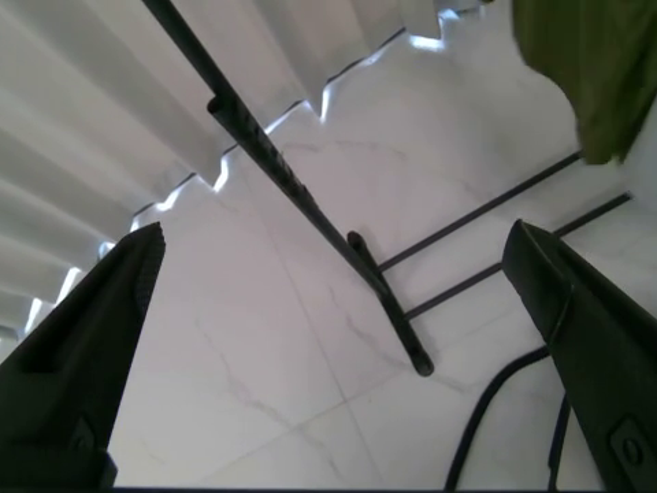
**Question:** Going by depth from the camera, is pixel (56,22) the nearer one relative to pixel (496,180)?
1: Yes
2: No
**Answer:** 1

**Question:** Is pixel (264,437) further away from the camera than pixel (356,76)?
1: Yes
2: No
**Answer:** 2

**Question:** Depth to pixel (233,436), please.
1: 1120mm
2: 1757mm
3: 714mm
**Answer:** 1

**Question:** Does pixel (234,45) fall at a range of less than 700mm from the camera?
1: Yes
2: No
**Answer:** 2

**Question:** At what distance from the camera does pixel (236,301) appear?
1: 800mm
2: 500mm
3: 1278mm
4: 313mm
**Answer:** 3

